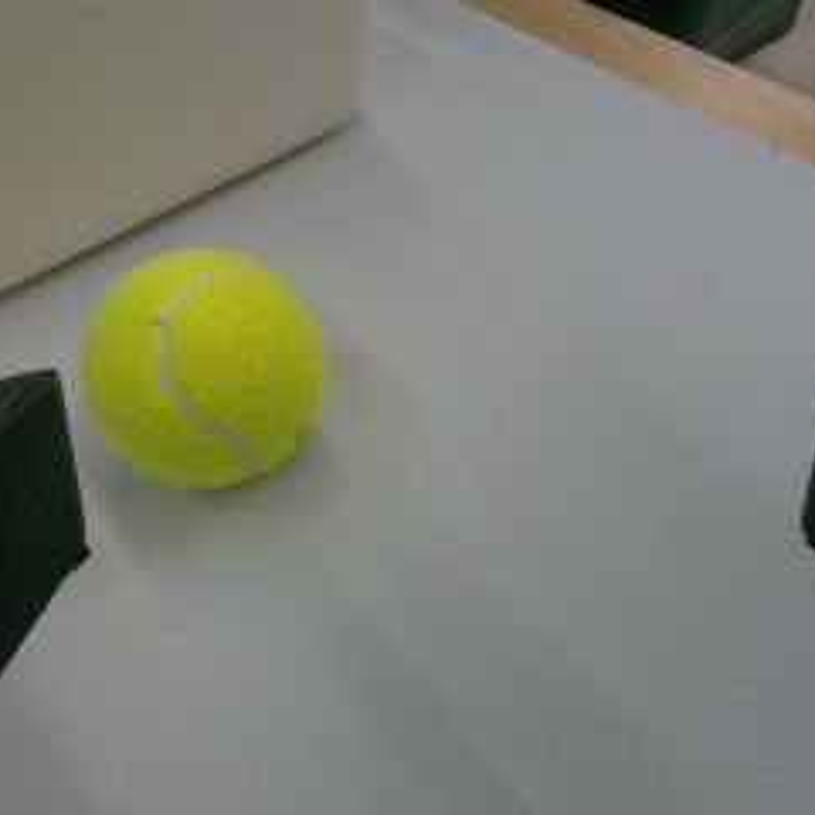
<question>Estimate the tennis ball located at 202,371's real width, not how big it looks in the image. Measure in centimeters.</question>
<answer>about 6.3 cm</answer>
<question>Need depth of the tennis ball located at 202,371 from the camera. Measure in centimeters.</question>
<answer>about 18.1 cm</answer>
